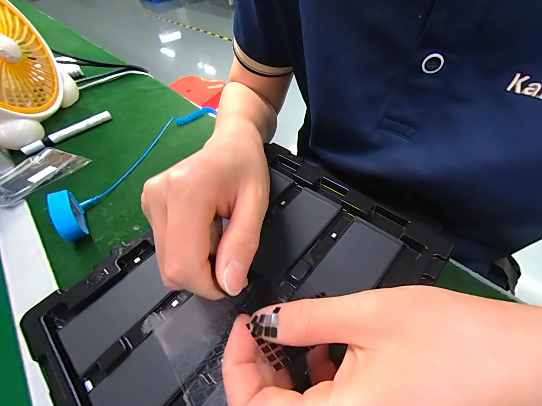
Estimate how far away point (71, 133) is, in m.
0.431
